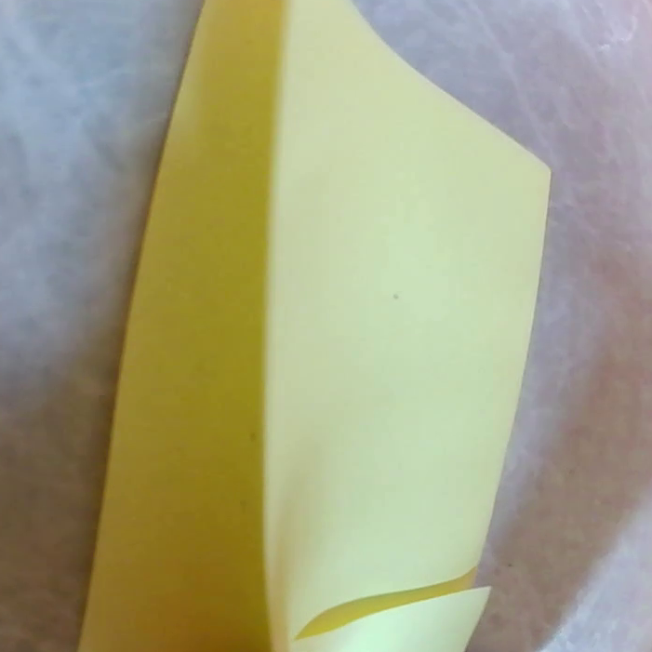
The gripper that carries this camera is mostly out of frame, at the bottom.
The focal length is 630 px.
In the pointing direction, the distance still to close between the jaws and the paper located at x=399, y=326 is 0.037 metres.
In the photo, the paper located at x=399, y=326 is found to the right of the gripper.
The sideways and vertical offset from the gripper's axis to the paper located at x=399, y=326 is 0.030 metres right and 0.039 metres up.
